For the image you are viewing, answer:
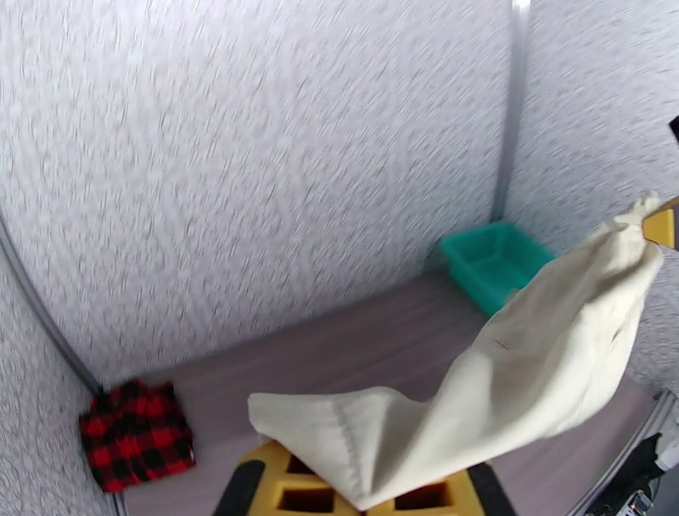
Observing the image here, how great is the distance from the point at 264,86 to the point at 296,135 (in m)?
0.113

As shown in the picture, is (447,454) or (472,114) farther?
(472,114)

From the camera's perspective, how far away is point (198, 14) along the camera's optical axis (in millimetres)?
416

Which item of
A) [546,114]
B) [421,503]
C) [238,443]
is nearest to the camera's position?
[421,503]

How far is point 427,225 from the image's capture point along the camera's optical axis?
0.915 m

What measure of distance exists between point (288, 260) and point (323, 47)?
0.437 m

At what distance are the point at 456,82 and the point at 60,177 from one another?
0.836 m

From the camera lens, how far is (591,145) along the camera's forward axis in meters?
0.652

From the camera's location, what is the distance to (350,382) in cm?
70.8

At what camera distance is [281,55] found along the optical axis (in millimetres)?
526

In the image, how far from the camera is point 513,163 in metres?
0.922

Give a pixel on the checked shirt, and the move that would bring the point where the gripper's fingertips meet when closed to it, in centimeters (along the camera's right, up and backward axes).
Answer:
[136,434], offset (-40.2, -29.3, -40.7)

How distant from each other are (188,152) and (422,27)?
0.519 m

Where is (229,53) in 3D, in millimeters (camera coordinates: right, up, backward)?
(-195, 320, -481)

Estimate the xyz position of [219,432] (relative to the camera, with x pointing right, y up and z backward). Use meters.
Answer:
(-0.257, -0.352, -0.592)

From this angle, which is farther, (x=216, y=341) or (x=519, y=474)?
(x=216, y=341)

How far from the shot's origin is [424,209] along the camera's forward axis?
880mm

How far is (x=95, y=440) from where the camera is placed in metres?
0.466
